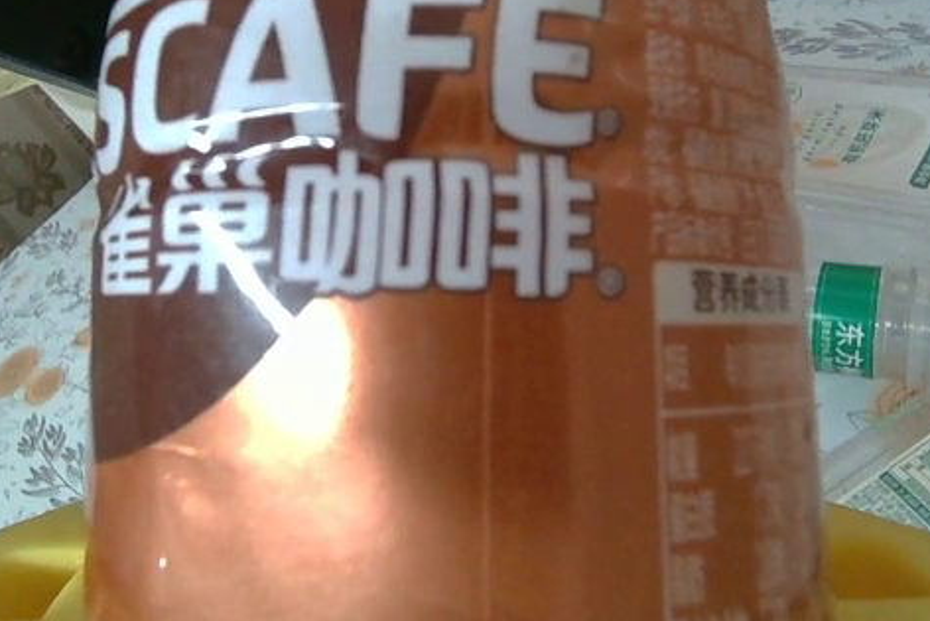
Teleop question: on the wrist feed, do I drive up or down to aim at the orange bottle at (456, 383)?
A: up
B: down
A

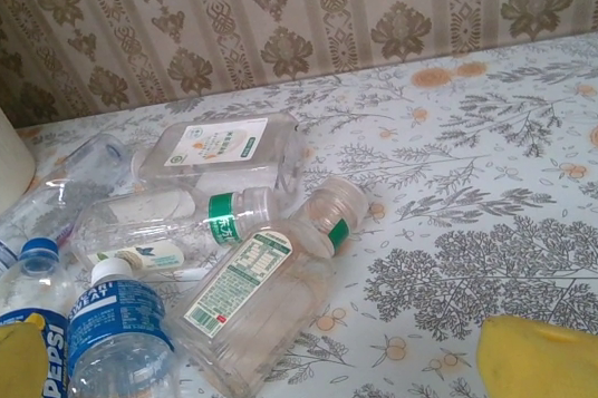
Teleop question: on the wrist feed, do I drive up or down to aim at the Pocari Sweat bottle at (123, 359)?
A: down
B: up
A

